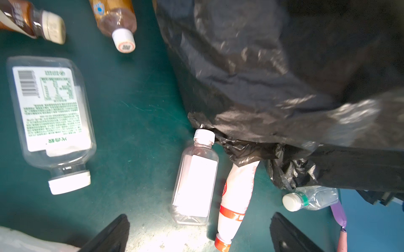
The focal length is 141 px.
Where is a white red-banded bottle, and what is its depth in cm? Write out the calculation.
Pixel: (237, 196)
Endpoints: (221, 201), (247, 208)
Span in pixels = √((247 − 221)² + (208 − 201)²) = 27 px
Real span ≈ 5.1 cm
Depth = focal length × real span / span in pixels = 141 × 5.1 / 27 = 26.6 cm
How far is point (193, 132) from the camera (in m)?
0.294
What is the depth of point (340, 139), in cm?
9.3
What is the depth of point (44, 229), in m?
0.188
